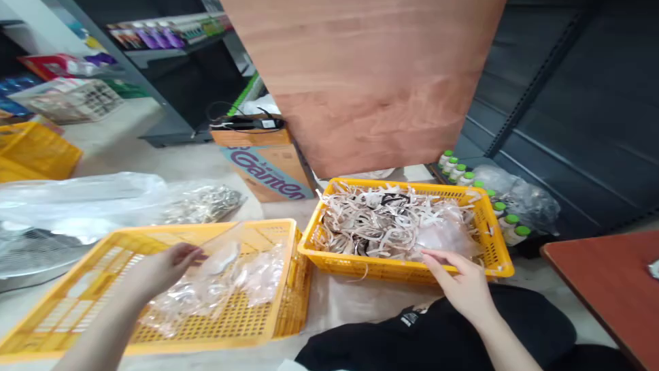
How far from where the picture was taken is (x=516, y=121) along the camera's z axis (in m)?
0.88

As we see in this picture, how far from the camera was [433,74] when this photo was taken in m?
0.73

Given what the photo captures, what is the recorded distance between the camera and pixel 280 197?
3.910 feet

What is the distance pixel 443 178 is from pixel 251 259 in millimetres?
1008

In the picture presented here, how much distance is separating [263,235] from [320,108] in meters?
0.68

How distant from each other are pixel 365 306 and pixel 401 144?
92.1 centimetres

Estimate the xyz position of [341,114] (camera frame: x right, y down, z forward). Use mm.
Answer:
(58, -370, 870)

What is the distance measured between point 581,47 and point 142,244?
175.5cm

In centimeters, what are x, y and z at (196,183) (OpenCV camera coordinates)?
(-66.2, -0.6, 125.4)

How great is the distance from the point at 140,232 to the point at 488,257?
1197 mm

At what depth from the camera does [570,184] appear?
26.54 inches

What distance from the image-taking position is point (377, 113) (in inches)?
34.37

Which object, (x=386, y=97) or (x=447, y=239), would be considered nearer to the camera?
(x=447, y=239)

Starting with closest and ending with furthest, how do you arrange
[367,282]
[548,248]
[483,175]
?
[548,248] → [367,282] → [483,175]

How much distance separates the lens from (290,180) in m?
1.06

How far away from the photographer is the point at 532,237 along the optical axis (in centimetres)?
70.4

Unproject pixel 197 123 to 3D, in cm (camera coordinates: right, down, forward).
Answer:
(-99.2, -63.2, 192.8)

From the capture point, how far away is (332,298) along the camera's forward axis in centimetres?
78.8

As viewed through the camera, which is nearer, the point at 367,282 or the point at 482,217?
the point at 482,217

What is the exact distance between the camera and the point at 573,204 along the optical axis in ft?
2.21

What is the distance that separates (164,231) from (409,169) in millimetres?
1231

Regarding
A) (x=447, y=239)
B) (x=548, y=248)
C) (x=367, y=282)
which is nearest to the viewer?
(x=548, y=248)
